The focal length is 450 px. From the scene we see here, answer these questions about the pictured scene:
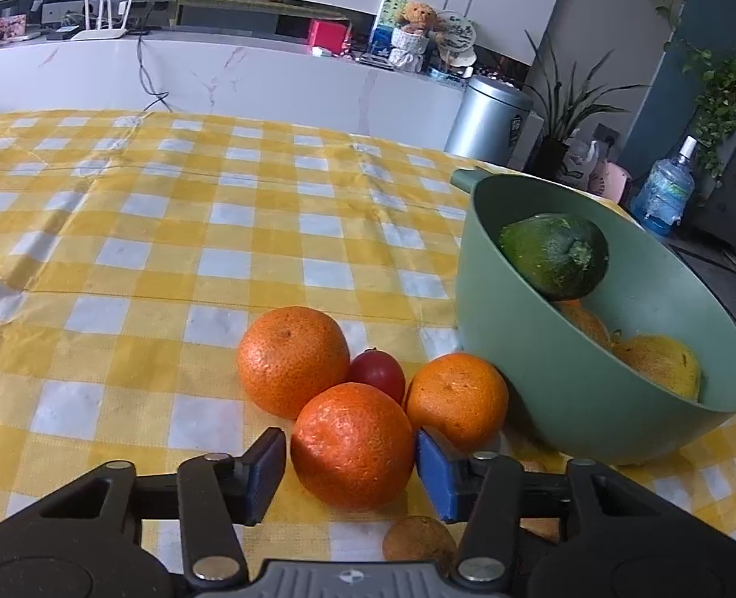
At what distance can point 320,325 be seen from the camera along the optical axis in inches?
7.07

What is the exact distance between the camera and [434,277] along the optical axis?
0.30 m

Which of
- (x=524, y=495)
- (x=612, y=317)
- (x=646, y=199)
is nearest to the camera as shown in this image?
(x=524, y=495)

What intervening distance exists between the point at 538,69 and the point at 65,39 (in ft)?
6.49

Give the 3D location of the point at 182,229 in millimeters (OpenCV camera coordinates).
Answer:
(-117, -46, 269)

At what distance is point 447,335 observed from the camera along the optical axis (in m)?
0.26

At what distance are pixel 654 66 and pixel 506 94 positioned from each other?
4.155 ft

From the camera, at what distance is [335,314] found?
0.24m

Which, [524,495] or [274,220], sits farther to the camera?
[274,220]

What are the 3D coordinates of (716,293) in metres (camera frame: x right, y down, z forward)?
(1.774, -0.063, 1.793)

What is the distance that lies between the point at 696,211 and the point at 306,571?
2920mm

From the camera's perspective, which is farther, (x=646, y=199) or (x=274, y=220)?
(x=646, y=199)

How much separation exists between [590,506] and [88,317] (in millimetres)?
220

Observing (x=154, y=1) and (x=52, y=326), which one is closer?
(x=52, y=326)

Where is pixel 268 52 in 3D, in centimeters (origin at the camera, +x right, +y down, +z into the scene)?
(-33.2, -85.9, 137.5)

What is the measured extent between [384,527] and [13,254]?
252 mm

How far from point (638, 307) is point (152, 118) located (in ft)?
1.55

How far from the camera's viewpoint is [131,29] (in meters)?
1.30

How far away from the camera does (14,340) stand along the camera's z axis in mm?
167

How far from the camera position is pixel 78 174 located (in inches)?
11.42

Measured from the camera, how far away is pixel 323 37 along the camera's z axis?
1514 millimetres

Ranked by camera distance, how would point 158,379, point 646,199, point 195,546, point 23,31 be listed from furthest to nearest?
point 646,199
point 23,31
point 158,379
point 195,546

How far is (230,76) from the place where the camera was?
1.40 m
